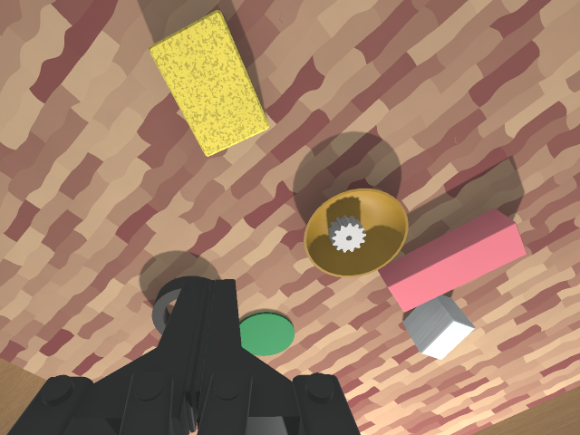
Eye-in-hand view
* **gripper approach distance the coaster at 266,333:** 11.0 in.
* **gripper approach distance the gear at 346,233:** 10.2 in.
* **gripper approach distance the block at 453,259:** 9.9 in.
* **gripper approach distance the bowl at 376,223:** 11.0 in.
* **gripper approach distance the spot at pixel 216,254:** 11.1 in.
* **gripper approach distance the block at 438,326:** 9.5 in.
